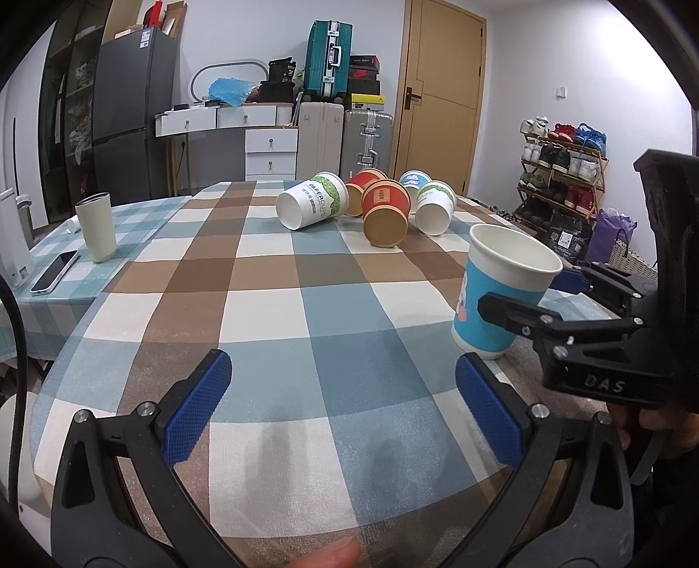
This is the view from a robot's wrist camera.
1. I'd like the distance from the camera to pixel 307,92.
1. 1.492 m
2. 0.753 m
1
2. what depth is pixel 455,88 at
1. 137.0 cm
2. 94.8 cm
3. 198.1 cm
3
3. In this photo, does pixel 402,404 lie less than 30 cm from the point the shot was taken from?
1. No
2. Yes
2
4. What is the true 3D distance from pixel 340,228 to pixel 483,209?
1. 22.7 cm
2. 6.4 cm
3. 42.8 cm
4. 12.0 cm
3
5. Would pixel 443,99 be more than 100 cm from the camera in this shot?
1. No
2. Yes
2
